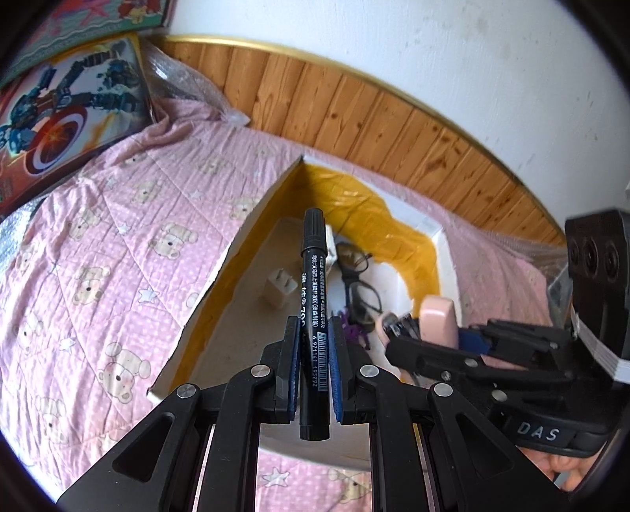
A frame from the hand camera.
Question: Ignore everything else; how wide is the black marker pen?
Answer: 13 mm

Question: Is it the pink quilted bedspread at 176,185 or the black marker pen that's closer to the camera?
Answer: The black marker pen

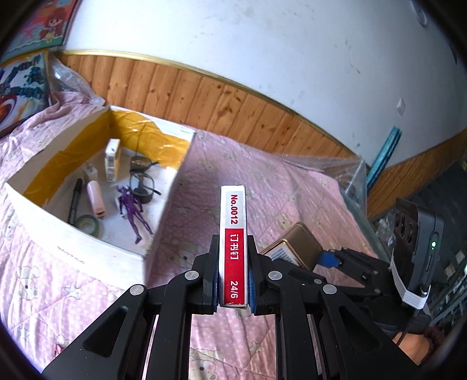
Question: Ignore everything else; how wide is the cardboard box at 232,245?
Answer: 14 mm

